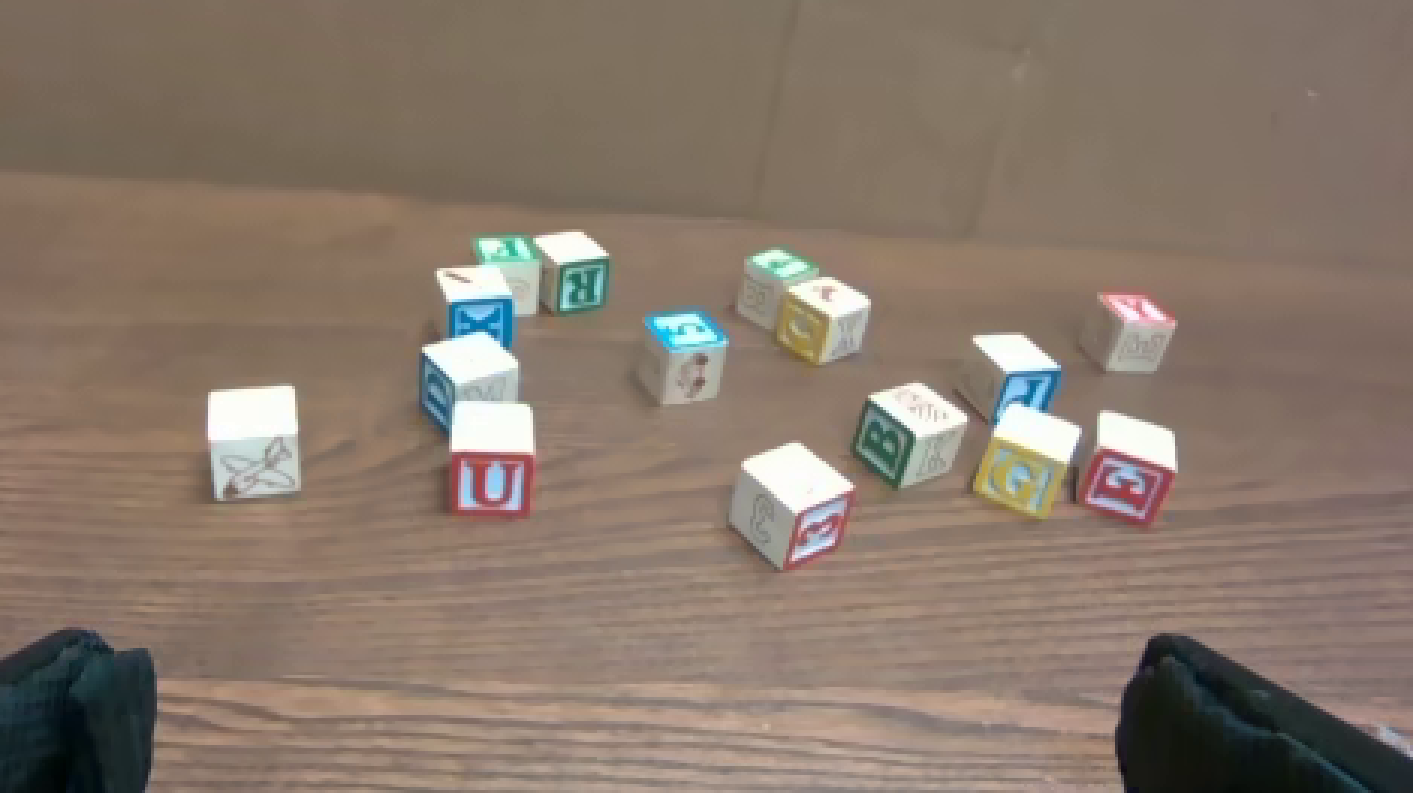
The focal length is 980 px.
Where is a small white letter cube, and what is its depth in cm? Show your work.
Pixel: (1128, 324)
Edge pixels: (1088, 316), (1164, 351)
Span in pixels = sqrt((1164 - 1088)^2 + (351 - 316)^2) = 84 px
Actual span ≈ 4.1 cm
Depth = focal length * actual span / span in pixels = 980 * 4.1 / 84 = 47.8 cm
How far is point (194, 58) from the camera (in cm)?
59.4
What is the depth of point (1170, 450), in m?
0.40
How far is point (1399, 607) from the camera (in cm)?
37.1
